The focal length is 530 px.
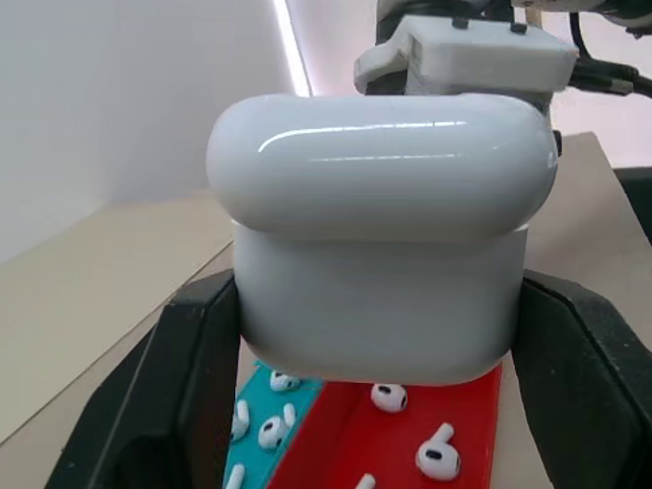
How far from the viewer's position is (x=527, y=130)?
74 millimetres

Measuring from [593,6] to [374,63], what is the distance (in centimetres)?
15.9

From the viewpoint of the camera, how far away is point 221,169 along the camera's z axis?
0.254ft

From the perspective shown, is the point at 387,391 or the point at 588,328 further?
the point at 387,391

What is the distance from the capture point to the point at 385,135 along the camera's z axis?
0.074 m

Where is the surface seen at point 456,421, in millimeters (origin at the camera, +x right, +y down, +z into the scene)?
(60, 82, 244)

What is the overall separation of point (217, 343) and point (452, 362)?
0.128 feet

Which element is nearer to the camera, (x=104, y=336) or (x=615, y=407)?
(x=615, y=407)

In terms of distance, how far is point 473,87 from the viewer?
15.0 centimetres

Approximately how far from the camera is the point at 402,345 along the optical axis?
0.090m

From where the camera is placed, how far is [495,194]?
0.073 metres

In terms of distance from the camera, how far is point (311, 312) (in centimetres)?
9.0

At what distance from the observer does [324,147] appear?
7.4 cm

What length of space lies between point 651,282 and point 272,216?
30.7 centimetres

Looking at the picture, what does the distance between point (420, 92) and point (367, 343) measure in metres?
0.099

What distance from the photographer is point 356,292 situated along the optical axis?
0.089 m

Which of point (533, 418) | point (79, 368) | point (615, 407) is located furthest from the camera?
point (79, 368)

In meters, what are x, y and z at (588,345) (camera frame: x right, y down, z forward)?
(0.035, 0.013, 0.070)

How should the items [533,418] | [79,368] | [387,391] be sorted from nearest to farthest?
1. [533,418]
2. [387,391]
3. [79,368]

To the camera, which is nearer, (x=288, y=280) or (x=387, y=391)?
(x=288, y=280)

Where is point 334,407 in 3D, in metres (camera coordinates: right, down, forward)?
(0.004, 0.079, 0.255)

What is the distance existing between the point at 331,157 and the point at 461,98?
0.072 feet

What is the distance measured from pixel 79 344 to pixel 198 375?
417mm
